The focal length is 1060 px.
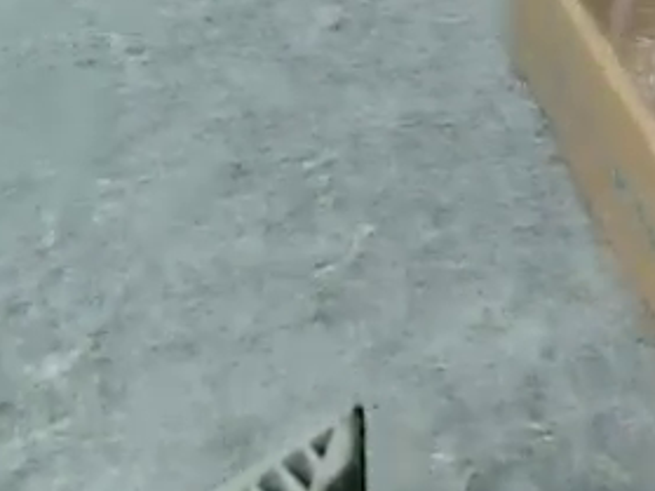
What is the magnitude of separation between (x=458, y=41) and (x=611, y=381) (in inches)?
5.18

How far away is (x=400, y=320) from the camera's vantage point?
25.3 centimetres

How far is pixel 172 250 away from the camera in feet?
0.905

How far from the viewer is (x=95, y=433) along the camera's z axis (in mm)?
245

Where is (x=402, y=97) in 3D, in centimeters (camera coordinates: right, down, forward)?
(2.2, -4.3, 30.7)

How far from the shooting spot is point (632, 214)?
252mm

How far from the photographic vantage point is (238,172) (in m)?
0.289

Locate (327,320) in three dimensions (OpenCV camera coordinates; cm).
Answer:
(0.0, 1.8, 25.5)

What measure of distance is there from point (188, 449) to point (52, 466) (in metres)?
0.029

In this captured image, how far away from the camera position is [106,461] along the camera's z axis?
0.785 feet

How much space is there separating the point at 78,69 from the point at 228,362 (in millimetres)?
117

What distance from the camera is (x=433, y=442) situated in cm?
23.2

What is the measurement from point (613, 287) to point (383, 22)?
12.4 centimetres

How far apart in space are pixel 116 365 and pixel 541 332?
0.327 feet

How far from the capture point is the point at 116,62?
12.75 inches

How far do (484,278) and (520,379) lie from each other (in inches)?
1.18

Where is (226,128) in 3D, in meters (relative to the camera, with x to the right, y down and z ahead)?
(-0.028, -0.033, 0.302)

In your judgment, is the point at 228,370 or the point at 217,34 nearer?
the point at 228,370

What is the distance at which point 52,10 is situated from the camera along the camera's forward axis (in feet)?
1.123

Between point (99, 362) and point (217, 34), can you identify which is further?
point (217, 34)
